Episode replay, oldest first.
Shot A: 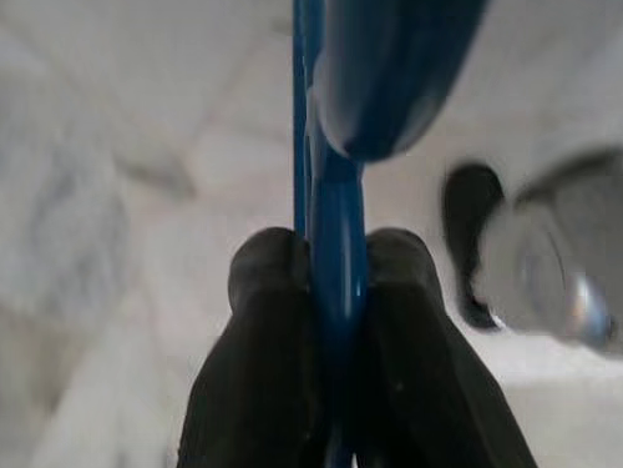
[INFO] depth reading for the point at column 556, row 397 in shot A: 63 centimetres.
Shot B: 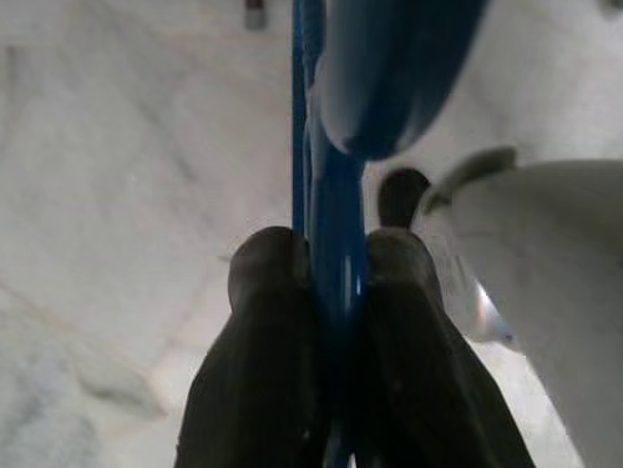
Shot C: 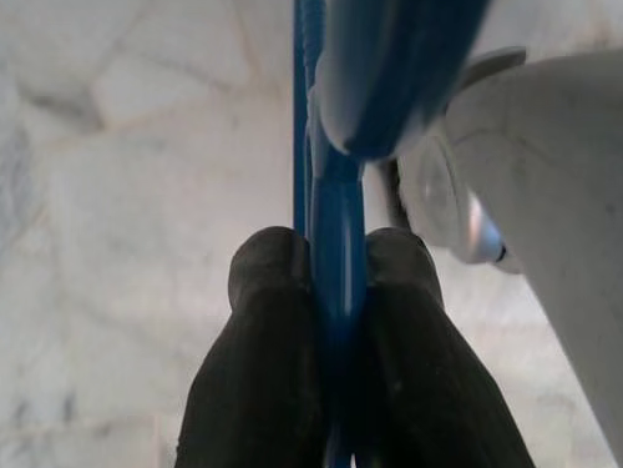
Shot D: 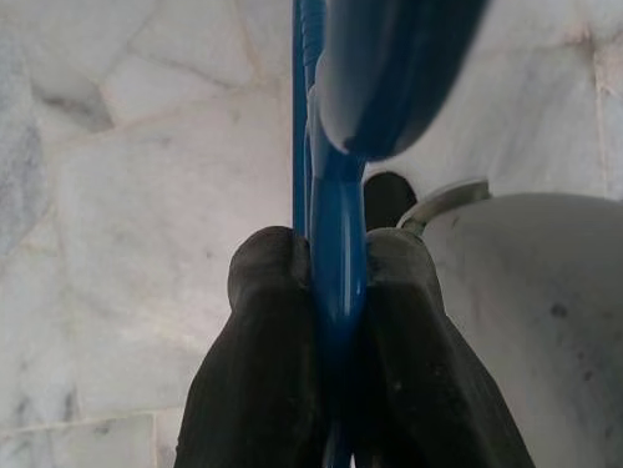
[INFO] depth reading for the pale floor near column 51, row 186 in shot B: 63 centimetres.
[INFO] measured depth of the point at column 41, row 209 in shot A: 68 centimetres.
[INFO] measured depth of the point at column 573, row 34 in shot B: 57 centimetres.
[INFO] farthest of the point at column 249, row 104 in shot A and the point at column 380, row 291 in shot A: The point at column 249, row 104 in shot A.
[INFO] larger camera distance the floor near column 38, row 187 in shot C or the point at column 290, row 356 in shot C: The floor near column 38, row 187 in shot C.
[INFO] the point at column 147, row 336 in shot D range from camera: 67 centimetres.
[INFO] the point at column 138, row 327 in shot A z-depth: 68 centimetres.
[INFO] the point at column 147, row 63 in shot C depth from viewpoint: 60 centimetres.
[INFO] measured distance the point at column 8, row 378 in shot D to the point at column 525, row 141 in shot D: 74 centimetres.
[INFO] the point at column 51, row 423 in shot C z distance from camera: 70 centimetres.
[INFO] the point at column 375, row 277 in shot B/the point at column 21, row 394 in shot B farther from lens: The point at column 21, row 394 in shot B.
